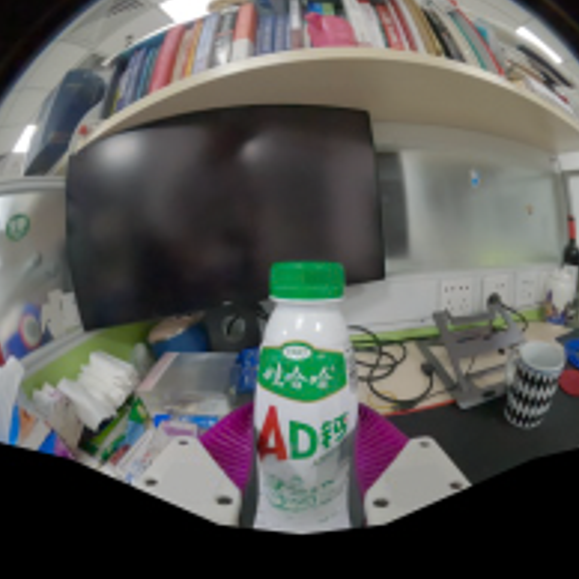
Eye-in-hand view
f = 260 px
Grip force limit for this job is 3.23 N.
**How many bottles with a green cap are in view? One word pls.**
One

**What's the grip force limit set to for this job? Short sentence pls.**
The grip force limit is 3.23 N.

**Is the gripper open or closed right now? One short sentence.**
The gripper is closed around a bottle.

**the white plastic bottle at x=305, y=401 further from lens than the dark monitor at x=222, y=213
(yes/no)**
no

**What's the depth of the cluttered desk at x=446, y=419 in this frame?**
about 272 millimetres

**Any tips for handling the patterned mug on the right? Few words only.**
Keep it upright, grip gently.

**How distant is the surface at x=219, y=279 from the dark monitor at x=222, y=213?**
about 101 millimetres

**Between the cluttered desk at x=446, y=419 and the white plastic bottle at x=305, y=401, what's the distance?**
about 301 millimetres

